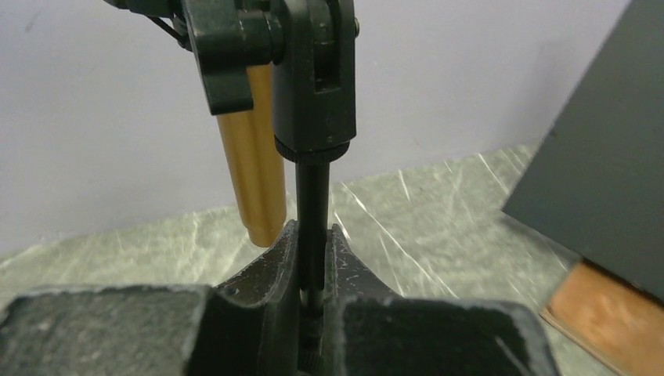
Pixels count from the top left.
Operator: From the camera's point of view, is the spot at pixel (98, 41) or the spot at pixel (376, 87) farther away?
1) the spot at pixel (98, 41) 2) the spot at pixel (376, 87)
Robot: 2)
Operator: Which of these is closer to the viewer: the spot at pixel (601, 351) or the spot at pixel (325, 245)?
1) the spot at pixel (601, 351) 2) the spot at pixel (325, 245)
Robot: 2)
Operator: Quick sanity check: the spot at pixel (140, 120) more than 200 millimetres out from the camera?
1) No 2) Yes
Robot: 2)
